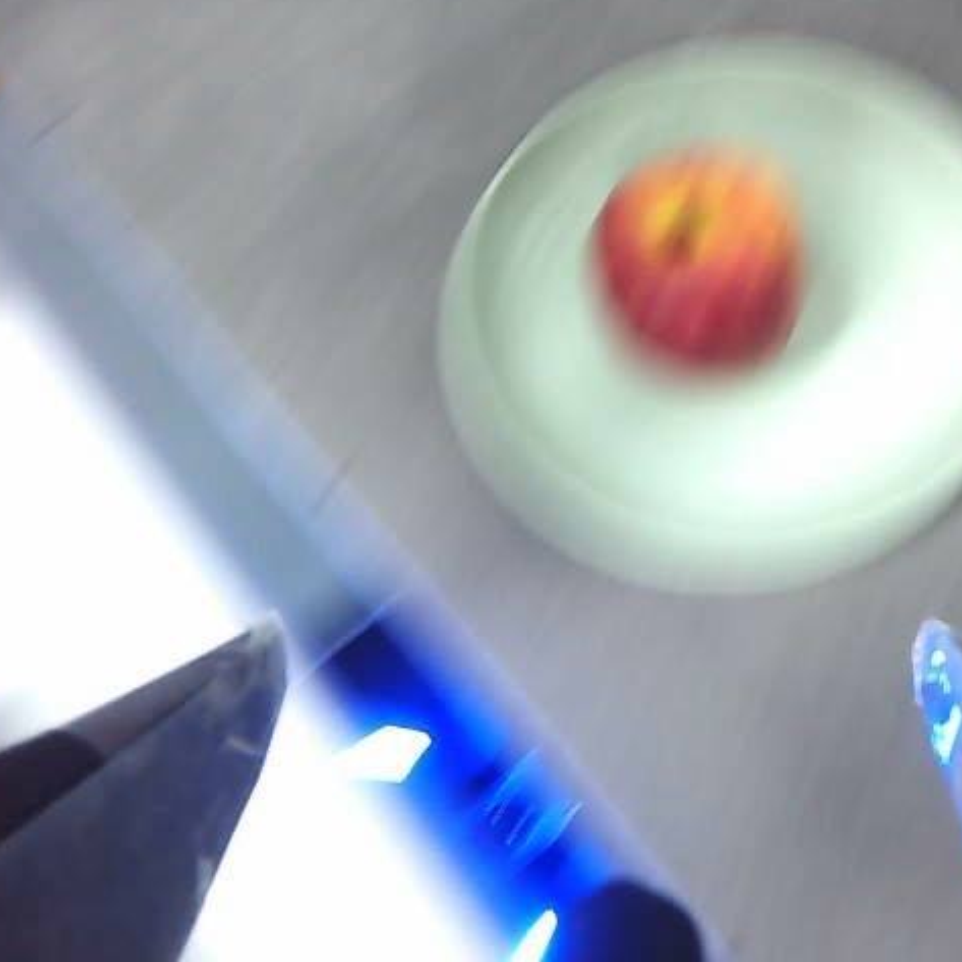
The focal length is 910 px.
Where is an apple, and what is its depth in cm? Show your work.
Position in the image: (698, 238)
Opposite edges: (681, 152), (715, 365)
Size in pixels = √((715 − 681)² + (365 − 152)²) = 216 px
Physical size ≈ 7.0 cm
Distance from the camera = focal length × physical size / size in pixels = 910 × 7.0 / 216 = 29.5 cm
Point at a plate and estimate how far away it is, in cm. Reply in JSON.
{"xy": [769, 474], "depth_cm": 32.1}
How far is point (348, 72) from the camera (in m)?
0.39
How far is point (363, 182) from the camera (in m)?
0.37
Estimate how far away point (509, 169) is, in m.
0.36
